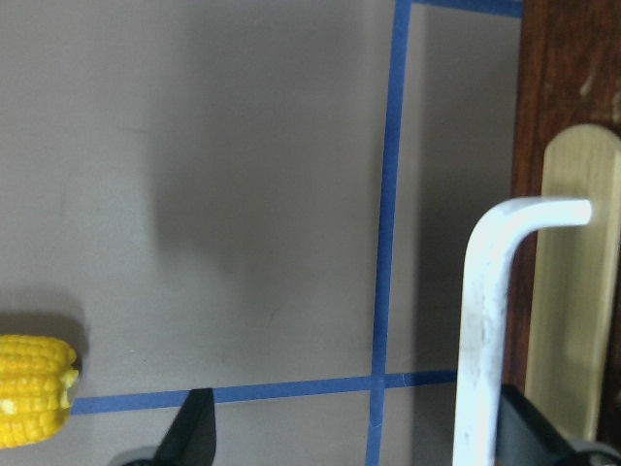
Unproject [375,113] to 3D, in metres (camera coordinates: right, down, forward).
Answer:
(0.037, -0.073, 0.269)

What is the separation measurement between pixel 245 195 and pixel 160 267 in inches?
2.46

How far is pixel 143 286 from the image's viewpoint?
0.831 ft

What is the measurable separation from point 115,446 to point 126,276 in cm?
10.3

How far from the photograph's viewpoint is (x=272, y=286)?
27.1cm

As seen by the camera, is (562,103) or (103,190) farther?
(103,190)

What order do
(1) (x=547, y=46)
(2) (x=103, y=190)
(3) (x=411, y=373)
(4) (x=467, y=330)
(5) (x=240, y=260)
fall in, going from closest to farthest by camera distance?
(4) (x=467, y=330), (1) (x=547, y=46), (2) (x=103, y=190), (5) (x=240, y=260), (3) (x=411, y=373)

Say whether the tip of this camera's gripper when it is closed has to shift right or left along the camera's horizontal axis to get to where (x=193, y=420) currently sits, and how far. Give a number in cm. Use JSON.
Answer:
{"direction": "left", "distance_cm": 4.5}

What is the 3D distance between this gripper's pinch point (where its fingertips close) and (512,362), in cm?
6.6

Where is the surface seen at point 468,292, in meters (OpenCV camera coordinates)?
(0.048, 0.018, 0.140)

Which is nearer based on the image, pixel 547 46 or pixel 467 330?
pixel 467 330

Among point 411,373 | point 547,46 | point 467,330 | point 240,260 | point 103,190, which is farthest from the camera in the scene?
point 411,373

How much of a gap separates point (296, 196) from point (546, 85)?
14.3 centimetres

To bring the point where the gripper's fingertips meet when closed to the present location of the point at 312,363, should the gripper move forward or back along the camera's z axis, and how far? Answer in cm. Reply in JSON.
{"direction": "forward", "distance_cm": 12.6}

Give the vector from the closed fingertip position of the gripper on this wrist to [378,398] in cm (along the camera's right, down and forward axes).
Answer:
(3.2, 5.2, 14.1)

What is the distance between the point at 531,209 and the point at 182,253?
7.28 inches

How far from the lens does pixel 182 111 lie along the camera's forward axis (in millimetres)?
243

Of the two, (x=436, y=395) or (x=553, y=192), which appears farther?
(x=436, y=395)

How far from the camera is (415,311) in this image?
0.30m

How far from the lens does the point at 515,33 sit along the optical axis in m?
0.28

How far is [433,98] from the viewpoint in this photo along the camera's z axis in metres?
0.28

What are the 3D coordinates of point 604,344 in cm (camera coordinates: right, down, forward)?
(8.7, 3.3, 13.4)

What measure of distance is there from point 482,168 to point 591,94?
5.64 inches

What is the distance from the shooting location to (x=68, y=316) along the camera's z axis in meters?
0.25

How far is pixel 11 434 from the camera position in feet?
0.67

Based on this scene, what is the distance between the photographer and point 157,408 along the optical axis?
26.7 centimetres

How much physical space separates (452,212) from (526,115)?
125mm
